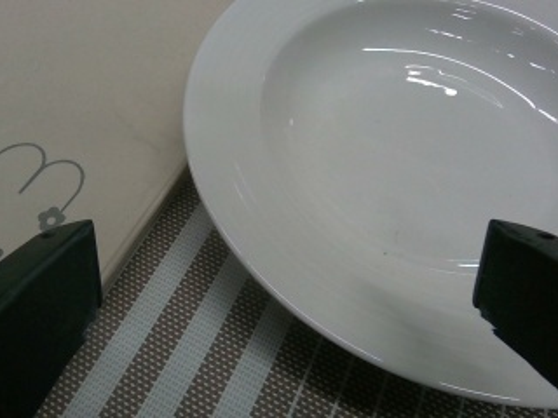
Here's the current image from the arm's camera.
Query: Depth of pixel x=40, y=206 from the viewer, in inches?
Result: roughly 6.0 in
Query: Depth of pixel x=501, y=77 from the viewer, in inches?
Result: roughly 7.6 in
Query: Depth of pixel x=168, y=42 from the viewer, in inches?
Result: roughly 8.0 in
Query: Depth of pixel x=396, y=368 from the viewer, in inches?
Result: roughly 4.2 in
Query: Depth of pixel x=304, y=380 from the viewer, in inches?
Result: roughly 5.2 in
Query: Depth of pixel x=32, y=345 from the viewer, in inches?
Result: roughly 2.4 in
